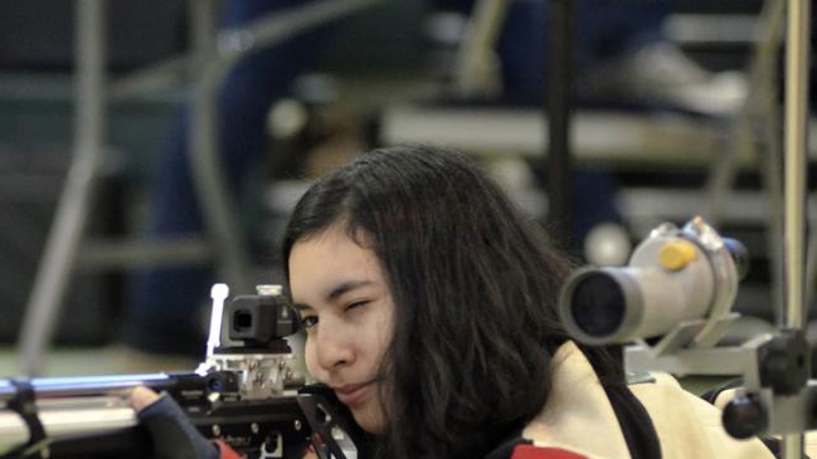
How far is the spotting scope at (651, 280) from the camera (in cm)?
658.7
